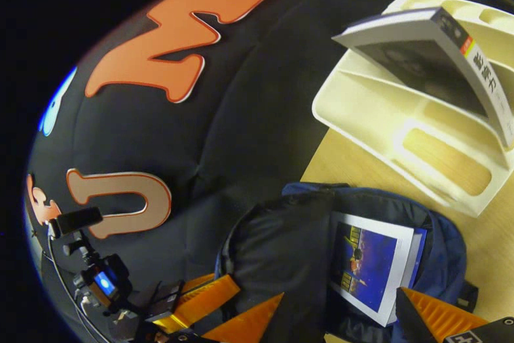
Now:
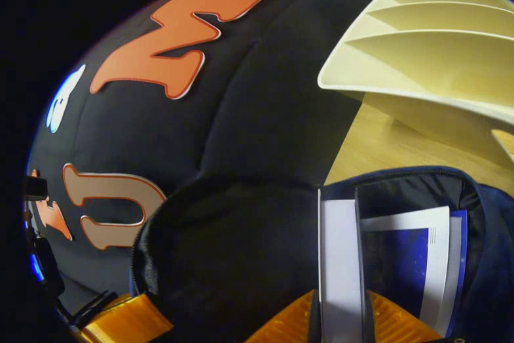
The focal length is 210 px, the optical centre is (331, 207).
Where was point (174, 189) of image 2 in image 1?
[176, 182]
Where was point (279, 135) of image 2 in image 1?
[270, 133]
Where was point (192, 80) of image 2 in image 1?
[192, 86]
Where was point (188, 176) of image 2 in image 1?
[188, 170]
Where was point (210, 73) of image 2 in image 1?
[209, 78]
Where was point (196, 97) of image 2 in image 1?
[196, 100]
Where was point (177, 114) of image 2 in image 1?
[177, 116]
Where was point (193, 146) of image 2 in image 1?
[194, 144]
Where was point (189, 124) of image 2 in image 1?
[190, 125]
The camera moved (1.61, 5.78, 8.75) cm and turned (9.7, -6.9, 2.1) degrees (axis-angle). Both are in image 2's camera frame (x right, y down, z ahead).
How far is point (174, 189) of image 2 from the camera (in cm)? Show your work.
Match in image 1: (176, 182)
Lens distortion: too large to triangulate
Estimated depth ~ 35.4 cm
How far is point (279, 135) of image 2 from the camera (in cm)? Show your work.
Match in image 1: (270, 133)
Lens distortion: too large to triangulate
Estimated depth ~ 41.2 cm
